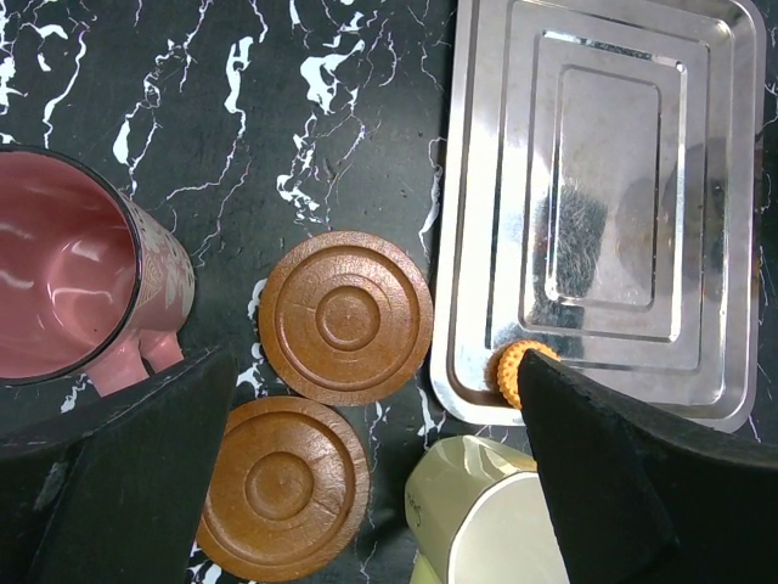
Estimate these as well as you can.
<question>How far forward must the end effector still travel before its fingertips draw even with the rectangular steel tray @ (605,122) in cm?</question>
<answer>24.7 cm in the pointing direction.</answer>
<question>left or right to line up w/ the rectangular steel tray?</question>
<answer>Easy: right.</answer>
